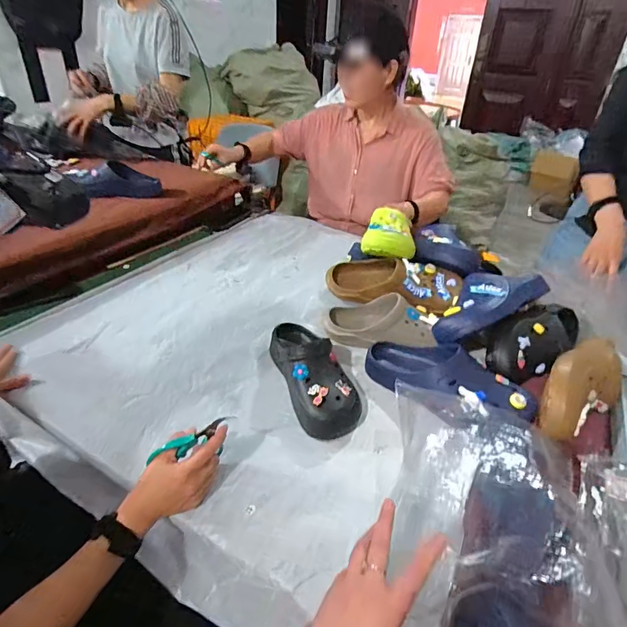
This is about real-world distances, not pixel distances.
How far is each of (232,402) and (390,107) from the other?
3.634 feet

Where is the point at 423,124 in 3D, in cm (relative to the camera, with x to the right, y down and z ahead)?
(34.6, -59.4, 133.6)

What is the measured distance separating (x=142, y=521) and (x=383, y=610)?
12.50 inches

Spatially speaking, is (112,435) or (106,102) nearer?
(112,435)

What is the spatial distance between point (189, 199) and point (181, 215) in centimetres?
7.3

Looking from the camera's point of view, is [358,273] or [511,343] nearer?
[511,343]

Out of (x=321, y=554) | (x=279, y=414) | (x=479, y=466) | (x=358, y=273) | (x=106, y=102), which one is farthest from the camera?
(x=106, y=102)

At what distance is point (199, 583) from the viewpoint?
57.3 cm

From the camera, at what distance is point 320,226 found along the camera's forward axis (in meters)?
1.354

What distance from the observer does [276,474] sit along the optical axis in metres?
0.610

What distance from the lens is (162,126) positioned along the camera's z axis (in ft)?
5.177

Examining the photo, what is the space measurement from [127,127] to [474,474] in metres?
1.540

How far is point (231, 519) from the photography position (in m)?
0.554

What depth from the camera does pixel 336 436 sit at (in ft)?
2.174

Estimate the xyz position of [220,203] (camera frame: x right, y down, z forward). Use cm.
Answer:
(-30.3, -36.0, 138.4)

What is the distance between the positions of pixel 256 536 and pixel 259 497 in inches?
2.03

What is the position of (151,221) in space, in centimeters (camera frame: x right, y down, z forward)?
(-44.3, -25.0, 115.7)

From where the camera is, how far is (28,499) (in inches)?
28.75

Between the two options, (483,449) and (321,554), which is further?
(483,449)

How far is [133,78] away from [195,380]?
1.374 metres

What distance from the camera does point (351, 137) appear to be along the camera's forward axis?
56.10 inches

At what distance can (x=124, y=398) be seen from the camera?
0.710 meters

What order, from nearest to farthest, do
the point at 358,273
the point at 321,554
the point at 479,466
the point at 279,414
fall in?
the point at 321,554 → the point at 479,466 → the point at 279,414 → the point at 358,273
